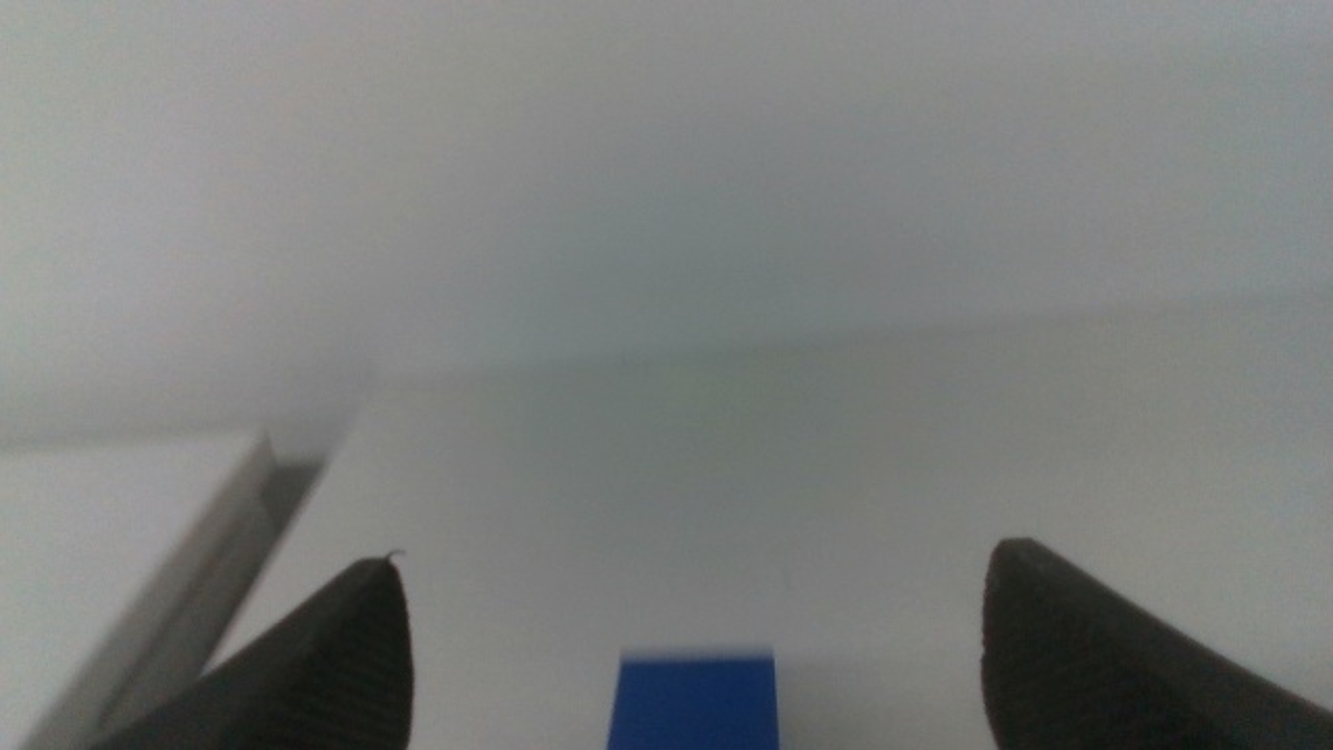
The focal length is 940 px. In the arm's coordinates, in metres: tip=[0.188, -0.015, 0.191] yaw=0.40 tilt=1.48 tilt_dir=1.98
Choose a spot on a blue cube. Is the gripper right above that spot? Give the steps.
Blue cube: at (694, 701)
Spot straight below the gripper: below the picture
Error right in the picture ≈ -0.004 m
Error up in the picture ≈ 0.126 m
Picture right, in the arm's axes = (cos(yaw), sin(yaw)) = (cos(0.40), sin(0.40)) = (0.921, 0.389)
Picture up, in the arm's axes = (-sin(yaw), cos(yaw)) = (-0.389, 0.921)
Move = error right × picture right + error up × picture up = -0.004 × (0.921, 0.389) + 0.126 × (-0.389, 0.921) = (-0.053, 0.114) m
New position = tip + move = (0.188, -0.015) + (-0.053, 0.114) = (0.135, 0.099) m
Length of the move = √((-0.053)² + 0.114²) = 0.126 m
Lined up (within 0.02 m)? 0.126 ≥ 0.02, so no
